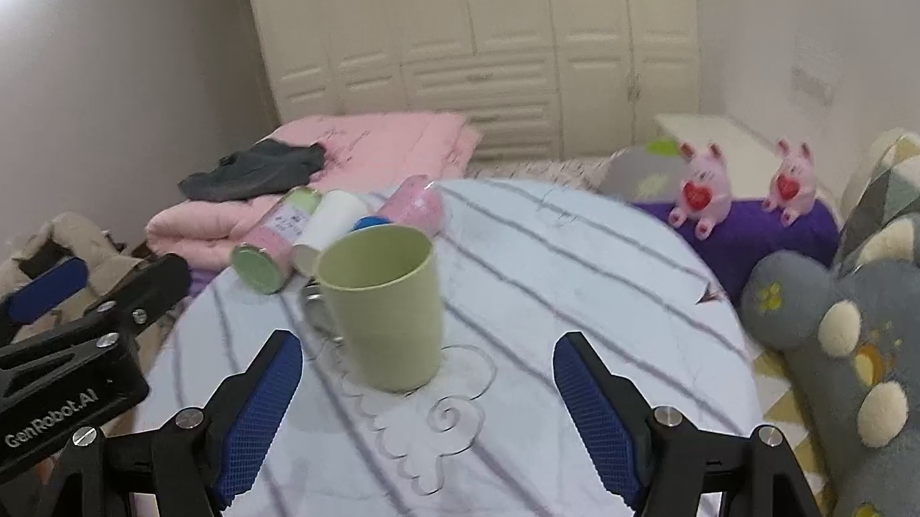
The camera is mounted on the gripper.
Q: In a depth map coloured red for near and blue for far, would the pale green cup at 387,326 be bluer than the pink cup at 417,203?
A: No.
Q: If a cord tied at the lens exactly reached the pink cup at 417,203, would it be too short for the pale green cup at 387,326?
A: No.
